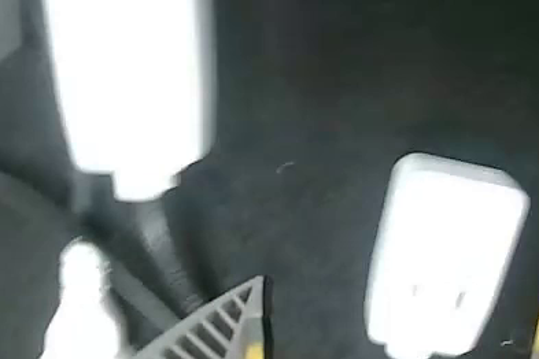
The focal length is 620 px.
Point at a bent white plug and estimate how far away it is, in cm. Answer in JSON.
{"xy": [85, 337], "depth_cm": 17.6}
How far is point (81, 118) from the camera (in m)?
0.15
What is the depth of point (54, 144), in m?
0.17
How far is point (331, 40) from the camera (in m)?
0.16
